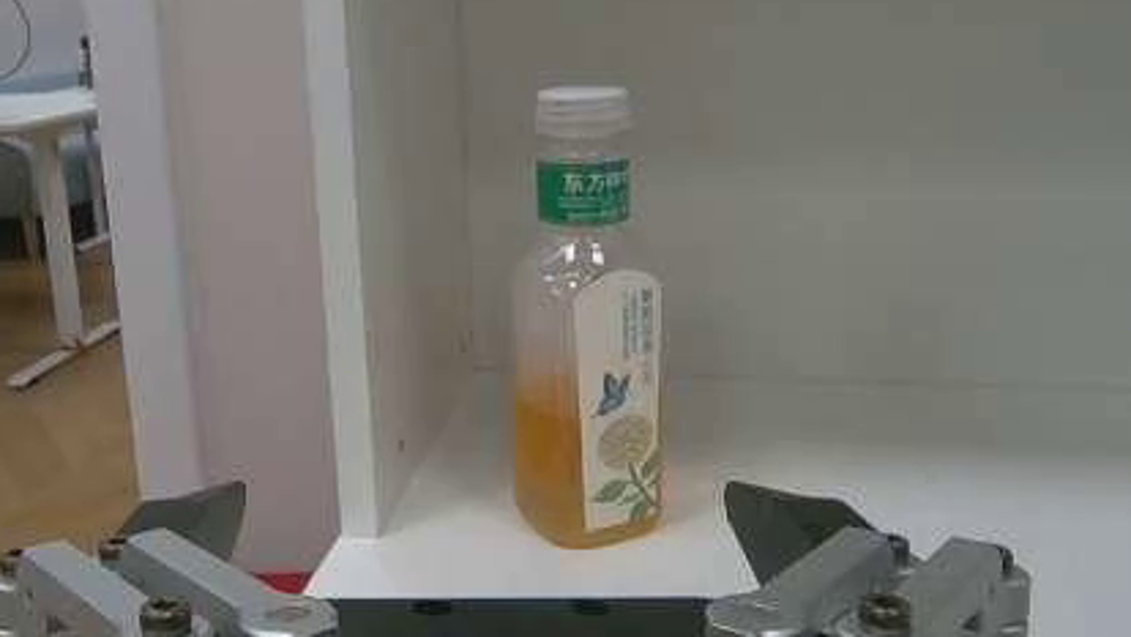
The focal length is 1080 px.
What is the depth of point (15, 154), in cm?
407.9
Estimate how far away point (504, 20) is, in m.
0.667
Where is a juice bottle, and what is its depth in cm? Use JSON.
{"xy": [588, 321], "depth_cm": 45.7}
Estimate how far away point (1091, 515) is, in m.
0.492
